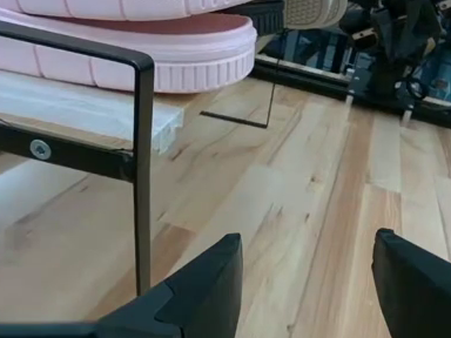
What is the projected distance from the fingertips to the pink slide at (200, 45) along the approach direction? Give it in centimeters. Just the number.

9.6

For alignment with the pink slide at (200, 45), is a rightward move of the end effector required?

no

